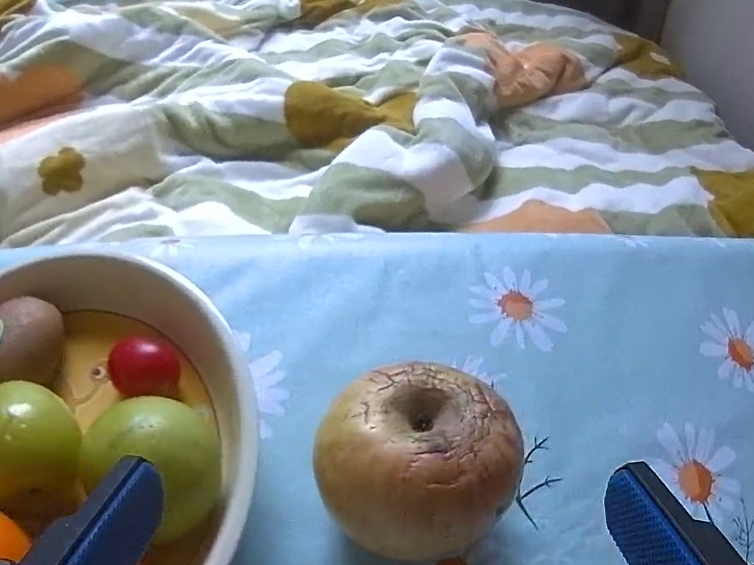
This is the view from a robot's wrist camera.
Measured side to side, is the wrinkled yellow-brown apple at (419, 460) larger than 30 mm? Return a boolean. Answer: True
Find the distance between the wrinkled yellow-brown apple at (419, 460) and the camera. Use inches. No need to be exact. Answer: Estimated at 6 in.
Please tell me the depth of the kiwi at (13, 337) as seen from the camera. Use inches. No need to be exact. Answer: Close to 7 in.
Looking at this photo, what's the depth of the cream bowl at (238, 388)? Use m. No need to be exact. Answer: Close to 0.19 m.
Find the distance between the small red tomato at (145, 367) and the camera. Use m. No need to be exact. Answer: 0.20 m, roughly.
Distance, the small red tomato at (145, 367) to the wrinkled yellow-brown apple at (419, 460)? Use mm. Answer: The distance is about 121 mm.
